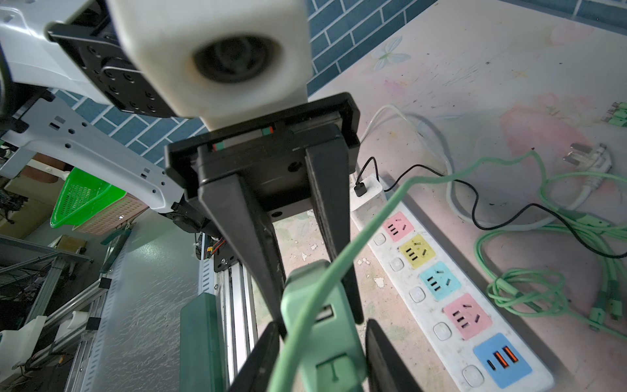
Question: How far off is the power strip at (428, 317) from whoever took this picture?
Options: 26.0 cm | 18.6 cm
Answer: 26.0 cm

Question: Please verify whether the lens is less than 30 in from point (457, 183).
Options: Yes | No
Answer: Yes

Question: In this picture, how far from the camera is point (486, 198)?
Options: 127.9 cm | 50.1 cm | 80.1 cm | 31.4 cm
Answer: 31.4 cm

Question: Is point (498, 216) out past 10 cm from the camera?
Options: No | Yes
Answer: Yes

